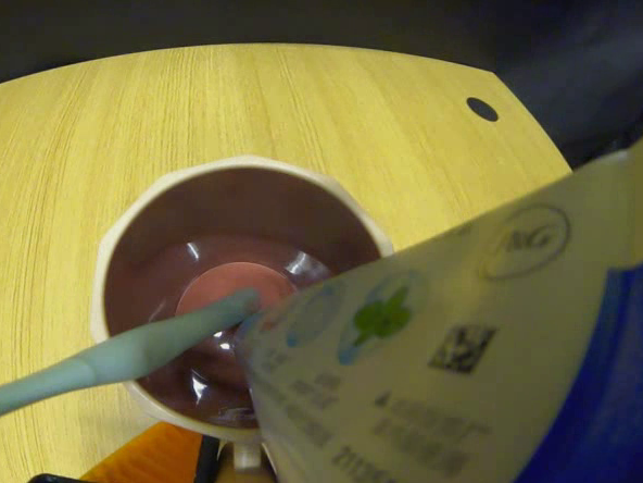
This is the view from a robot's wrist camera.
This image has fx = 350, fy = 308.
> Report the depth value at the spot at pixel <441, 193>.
Around 361 mm.
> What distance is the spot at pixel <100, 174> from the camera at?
Around 272 mm.
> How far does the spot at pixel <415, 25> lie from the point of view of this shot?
Around 424 mm.
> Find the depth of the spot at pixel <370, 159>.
Around 351 mm.
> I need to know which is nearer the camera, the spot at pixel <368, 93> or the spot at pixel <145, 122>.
The spot at pixel <145, 122>.
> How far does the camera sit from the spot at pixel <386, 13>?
Around 395 mm.
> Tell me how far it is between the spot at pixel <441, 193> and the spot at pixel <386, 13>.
Around 312 mm.
